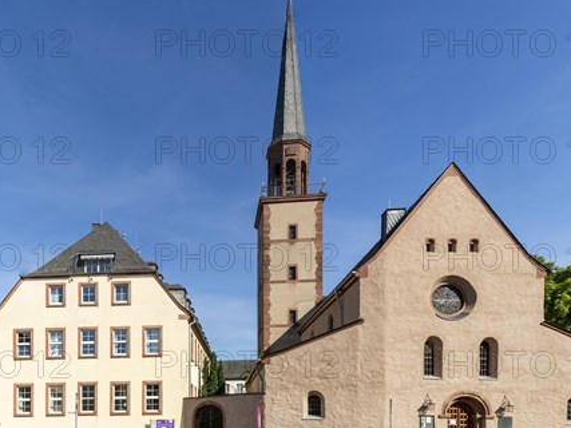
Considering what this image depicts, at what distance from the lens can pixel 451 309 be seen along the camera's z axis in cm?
3322

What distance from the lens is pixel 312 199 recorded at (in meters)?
46.6

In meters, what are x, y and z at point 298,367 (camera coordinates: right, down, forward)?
(0.73, 8.30, 31.75)

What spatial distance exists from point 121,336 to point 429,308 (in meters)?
18.4

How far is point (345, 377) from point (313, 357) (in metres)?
2.00

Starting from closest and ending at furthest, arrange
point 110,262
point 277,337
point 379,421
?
point 379,421 → point 110,262 → point 277,337

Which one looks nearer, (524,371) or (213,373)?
(524,371)

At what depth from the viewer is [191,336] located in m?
38.9

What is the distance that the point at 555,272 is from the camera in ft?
136

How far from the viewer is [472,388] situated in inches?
1239

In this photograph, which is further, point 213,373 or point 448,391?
point 213,373

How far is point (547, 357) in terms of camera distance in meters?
31.8

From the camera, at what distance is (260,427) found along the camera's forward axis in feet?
103

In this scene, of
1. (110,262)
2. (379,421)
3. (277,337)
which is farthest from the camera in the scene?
(277,337)

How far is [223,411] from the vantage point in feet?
111

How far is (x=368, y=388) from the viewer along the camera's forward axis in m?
31.1

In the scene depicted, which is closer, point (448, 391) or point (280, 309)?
point (448, 391)

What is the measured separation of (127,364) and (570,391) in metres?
25.0

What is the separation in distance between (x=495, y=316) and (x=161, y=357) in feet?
64.0

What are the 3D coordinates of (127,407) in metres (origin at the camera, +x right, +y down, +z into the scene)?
(-9.30, 11.39, 34.57)

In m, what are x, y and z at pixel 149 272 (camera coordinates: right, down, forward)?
(-8.38, 3.58, 35.89)

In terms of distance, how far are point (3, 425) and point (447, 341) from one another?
26241 millimetres

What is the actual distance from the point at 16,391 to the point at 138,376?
733 cm
